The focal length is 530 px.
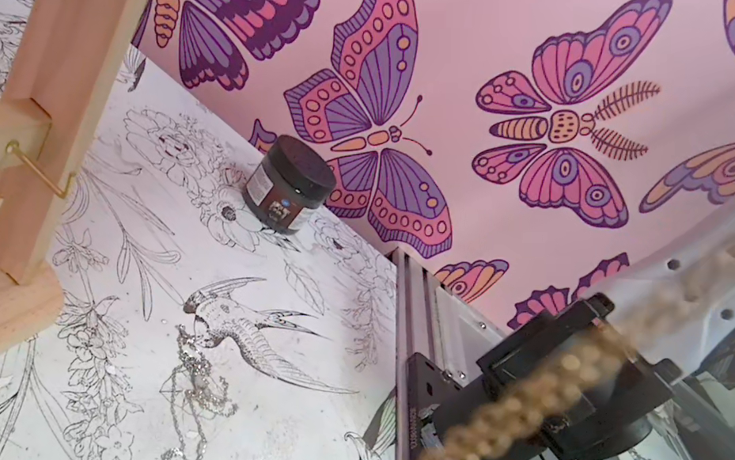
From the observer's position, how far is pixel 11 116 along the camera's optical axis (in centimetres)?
19.3

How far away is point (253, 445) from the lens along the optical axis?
0.30 m

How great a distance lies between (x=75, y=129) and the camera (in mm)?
211

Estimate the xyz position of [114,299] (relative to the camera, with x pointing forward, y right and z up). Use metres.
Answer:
(0.296, -0.153, -0.038)

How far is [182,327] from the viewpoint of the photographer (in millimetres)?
321

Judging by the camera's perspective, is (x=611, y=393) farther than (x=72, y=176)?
Yes

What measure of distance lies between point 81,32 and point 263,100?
460 millimetres

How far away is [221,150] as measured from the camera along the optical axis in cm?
55.4

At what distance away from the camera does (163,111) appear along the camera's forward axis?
52.4cm

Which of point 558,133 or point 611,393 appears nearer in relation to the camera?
point 611,393

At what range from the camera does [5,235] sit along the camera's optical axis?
9.11 inches

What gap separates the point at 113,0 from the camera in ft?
0.63

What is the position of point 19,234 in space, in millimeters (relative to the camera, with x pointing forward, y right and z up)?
(229, -168, 0)

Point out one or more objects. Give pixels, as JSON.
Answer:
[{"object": "thin gold chain necklace", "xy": [455, 444]}]

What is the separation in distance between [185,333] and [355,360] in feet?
0.57

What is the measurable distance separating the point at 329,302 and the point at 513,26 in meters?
0.33

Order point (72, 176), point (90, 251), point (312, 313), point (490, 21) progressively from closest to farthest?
point (72, 176)
point (90, 251)
point (312, 313)
point (490, 21)

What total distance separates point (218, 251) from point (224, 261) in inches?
0.44
